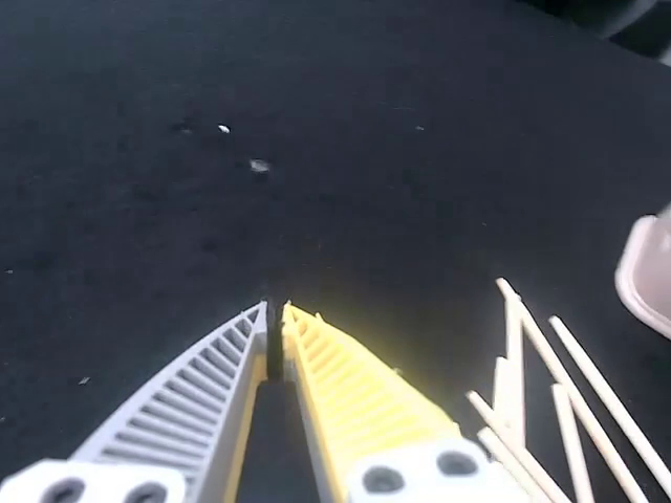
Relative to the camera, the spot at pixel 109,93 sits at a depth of 9.8 in.
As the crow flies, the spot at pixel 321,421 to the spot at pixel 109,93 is 8.7 in.
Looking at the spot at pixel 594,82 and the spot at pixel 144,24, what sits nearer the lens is the spot at pixel 144,24.
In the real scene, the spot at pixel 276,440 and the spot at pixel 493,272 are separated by 5.0 in, point to point.
